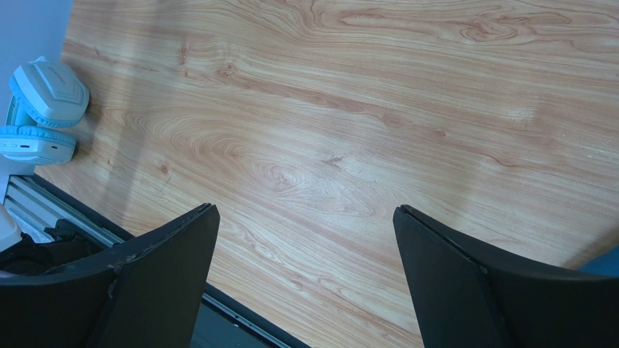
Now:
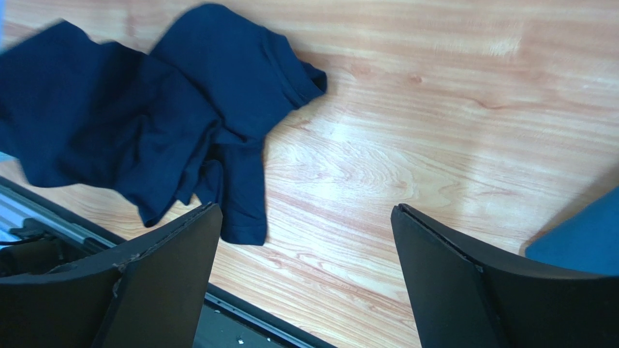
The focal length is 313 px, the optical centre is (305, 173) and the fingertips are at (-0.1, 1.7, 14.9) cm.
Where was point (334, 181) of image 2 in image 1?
[359, 215]
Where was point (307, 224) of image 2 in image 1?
[330, 252]
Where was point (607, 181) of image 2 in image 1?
[607, 240]
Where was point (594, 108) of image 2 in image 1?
[596, 175]
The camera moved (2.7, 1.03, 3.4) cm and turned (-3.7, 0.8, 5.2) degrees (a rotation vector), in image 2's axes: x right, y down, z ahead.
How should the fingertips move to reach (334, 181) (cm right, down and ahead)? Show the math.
In image 1: (359, 215)
Lens distortion: small
Corrected for the turn = (359, 215) rotated by (3.7, -0.8, -5.2) degrees = (357, 190)
Parallax in x = 357 - 334 = 23 px
Pixels from centre = 357 - 305 = 52 px
Depth = (focal length * move right - pixels from centre * move ahead) / parallax = (313 * 2.7 - 52 * 3.4) / 23 = (845.1 - 176.8) / 23 = 668.3 / 23 = 29.1 cm
Right of the camera = (x - centre x) * depth / focal length = (334 - 305) * 29.1 / 313 = 2.7 cm
Down from the camera = (y - centre y) * depth / focal length = (181 - 173) * 29.1 / 313 = 0.7 cm
From the fingertips = (right, down, depth) - fingertips = (2.7, 0.7, 29.1) - (-0.1, 1.7, 14.9) = (2.8, -1.0, 14.2) cm
Would closing now pinch that exact spot? no
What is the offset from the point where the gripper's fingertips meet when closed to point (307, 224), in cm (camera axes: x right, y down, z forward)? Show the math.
In image 1: (330, 252)
Lens distortion: small
Corrected for the turn = (330, 252) rotated by (3.7, -0.8, -5.2) degrees = (331, 228)
Parallax in x = 331 - 307 = 24 px
Pixels from centre = 331 - 305 = 26 px
Depth = (focal length * move right - pixels from centre * move ahead) / parallax = (313 * 2.7 - 26 * 3.4) / 24 = (845.1 - 88.4) / 24 = 756.7 / 24 = 31.5 cm
Right of the camera = (x - centre x) * depth / focal length = (307 - 305) * 31.5 / 313 = 0.2 cm
Down from the camera = (y - centre y) * depth / focal length = (224 - 173) * 31.5 / 313 = 5.1 cm
From the fingertips = (right, down, depth) - fingertips = (0.2, 5.1, 31.5) - (-0.1, 1.7, 14.9) = (0.3, 3.4, 16.6) cm
Would closing now pinch that exact spot? no
